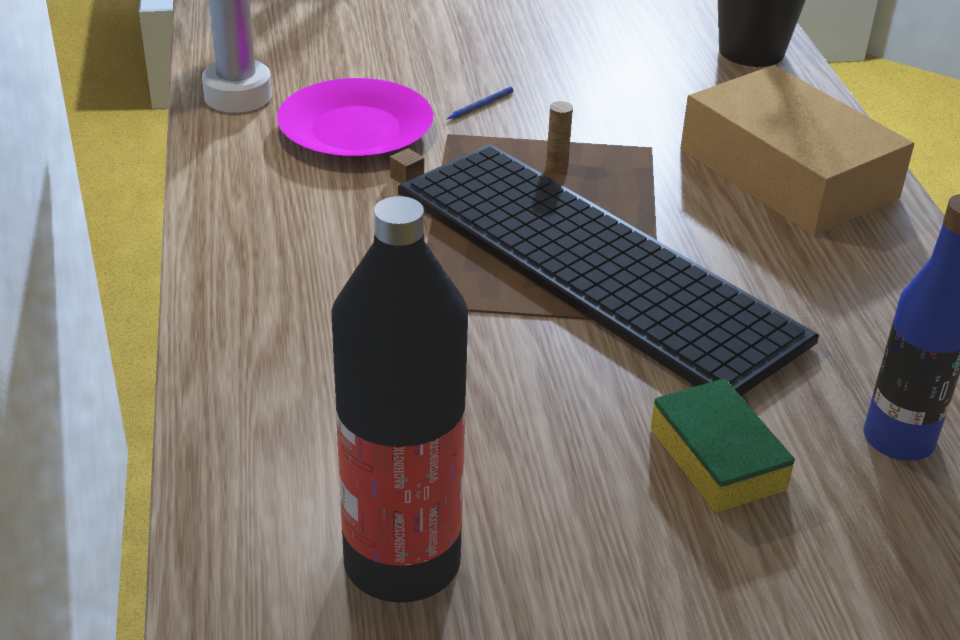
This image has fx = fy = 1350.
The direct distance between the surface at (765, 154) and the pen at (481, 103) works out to thirty-four centimetres.
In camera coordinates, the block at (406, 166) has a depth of one hundred forty centimetres.
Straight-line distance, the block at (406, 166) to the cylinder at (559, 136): sixteen centimetres.
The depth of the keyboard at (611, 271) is one hundred twenty-seven centimetres.
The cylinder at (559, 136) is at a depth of one hundred forty-one centimetres.
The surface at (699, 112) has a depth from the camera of one hundred forty-four centimetres.
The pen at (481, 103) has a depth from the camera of one hundred fifty-four centimetres.
